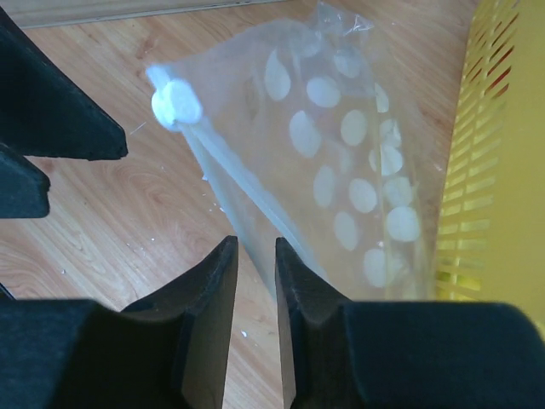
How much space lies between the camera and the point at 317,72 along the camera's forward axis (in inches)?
14.29

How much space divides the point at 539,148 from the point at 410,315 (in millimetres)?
222

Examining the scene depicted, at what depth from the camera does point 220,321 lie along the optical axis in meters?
0.109

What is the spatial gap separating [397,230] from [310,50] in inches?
8.58

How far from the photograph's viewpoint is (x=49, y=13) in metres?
0.366

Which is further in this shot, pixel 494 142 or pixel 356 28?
pixel 356 28

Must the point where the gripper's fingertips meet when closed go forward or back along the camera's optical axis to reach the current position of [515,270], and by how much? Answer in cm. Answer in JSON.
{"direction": "forward", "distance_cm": 4.3}

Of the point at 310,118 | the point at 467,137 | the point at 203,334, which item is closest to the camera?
the point at 203,334

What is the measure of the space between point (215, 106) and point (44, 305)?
34.7cm

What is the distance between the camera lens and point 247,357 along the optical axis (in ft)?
1.065

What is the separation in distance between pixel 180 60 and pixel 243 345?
0.316 metres

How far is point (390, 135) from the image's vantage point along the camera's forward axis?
356 millimetres

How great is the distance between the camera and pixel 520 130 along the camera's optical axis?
0.218 metres

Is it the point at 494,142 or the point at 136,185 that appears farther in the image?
the point at 136,185

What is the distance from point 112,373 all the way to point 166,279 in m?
0.312

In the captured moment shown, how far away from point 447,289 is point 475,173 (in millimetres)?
100

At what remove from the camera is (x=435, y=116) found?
0.362 metres

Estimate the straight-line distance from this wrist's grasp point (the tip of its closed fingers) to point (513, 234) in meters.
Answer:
0.166

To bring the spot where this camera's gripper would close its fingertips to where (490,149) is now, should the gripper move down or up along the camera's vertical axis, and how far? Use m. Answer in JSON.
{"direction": "up", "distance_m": 0.060}

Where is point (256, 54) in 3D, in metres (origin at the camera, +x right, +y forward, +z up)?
(-0.015, 0.371, 0.167)

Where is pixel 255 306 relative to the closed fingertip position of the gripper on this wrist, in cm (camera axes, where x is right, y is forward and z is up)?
(-0.9, 18.3, -8.5)

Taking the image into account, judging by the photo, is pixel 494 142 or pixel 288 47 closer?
pixel 494 142

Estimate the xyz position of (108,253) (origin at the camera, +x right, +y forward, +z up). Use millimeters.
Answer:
(-168, 342, -53)

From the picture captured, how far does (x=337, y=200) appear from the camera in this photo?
0.339 m

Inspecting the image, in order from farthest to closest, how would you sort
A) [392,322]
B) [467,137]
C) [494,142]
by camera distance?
[467,137] > [494,142] > [392,322]

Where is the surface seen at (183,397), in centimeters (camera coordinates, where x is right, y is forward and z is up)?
(-1.8, 6.9, -4.1)

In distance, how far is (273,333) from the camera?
328 mm
